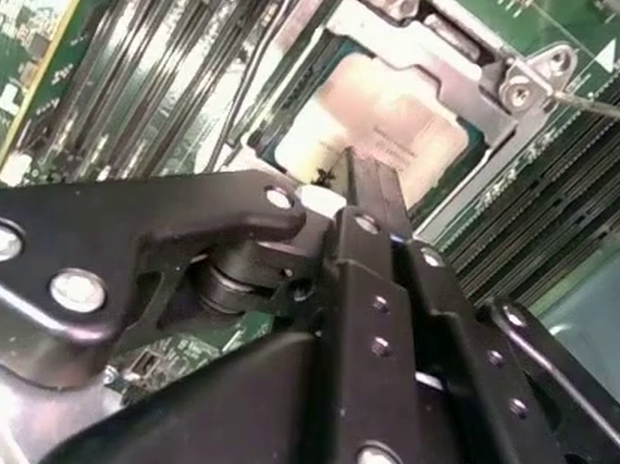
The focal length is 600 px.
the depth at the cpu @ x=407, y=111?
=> Roughly 15.9 centimetres.
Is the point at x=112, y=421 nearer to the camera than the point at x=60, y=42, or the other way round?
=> The point at x=112, y=421.
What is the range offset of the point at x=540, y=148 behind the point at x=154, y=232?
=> Roughly 8.3 centimetres.
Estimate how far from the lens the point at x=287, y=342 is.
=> Roughly 8.7 centimetres.
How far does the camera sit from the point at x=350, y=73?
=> Roughly 15.3 centimetres.
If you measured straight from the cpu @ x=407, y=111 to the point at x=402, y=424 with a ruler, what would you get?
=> Roughly 10.5 centimetres.
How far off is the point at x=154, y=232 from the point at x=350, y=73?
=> Roughly 8.4 centimetres.
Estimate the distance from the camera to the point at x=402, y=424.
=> Roughly 7.1 centimetres.
